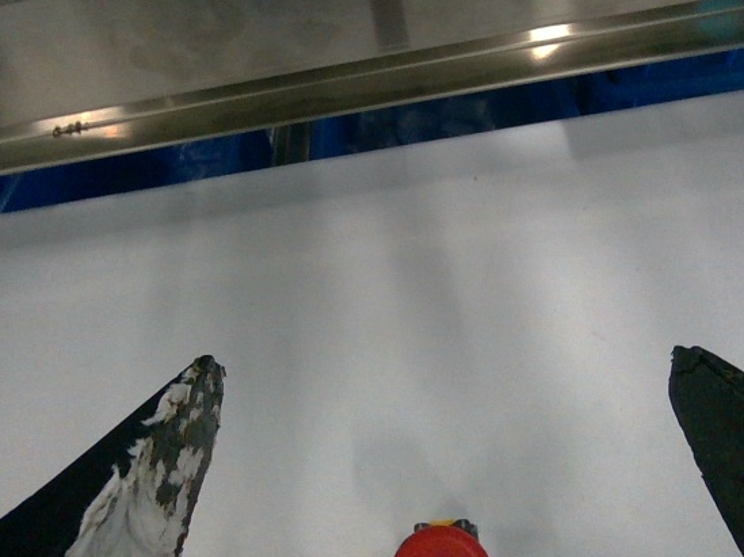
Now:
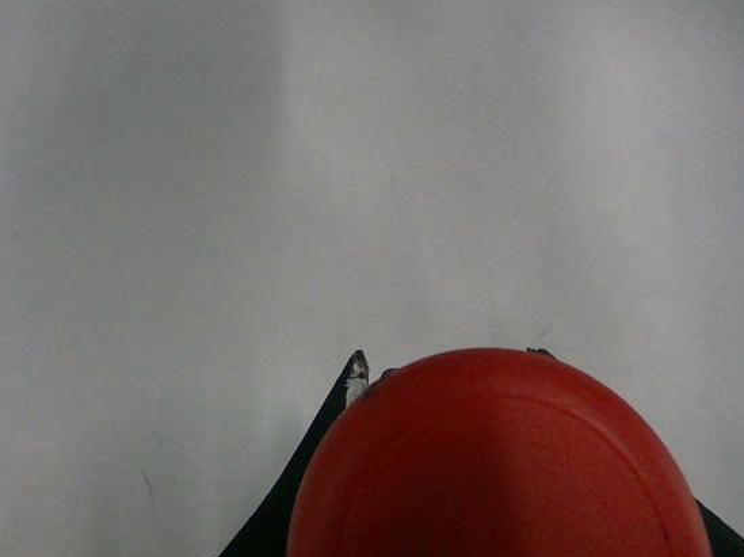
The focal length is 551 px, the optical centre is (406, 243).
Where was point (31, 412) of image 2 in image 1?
[248, 541]
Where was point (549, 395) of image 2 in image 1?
on the gripper
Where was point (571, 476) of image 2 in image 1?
on the gripper
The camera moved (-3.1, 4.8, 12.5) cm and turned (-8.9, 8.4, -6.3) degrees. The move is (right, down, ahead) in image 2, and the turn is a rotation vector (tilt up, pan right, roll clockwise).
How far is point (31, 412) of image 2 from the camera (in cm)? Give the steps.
Match in image 1: (248, 541)
Lens distortion: small
With the camera's turn undone = (248, 541) rotated by (8.9, -8.4, 6.3) degrees = (143, 429)
Shift in x = 143 − 31 = 112 px
Pixels from centre = 143 − 406 = -263 px
Depth = (focal length × move right − pixels from centre × move ahead) ÷ shift = (551 × (-3.1) − (-263) × 12.5) ÷ 112 = (-1708.1 − (-3287.5)) ÷ 112 = 1579.4 ÷ 112 = 14.1 cm
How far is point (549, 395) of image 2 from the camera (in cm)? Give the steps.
Match in image 1: it moves with the camera, so can't triangulate
Depth ≈ 6.4 cm
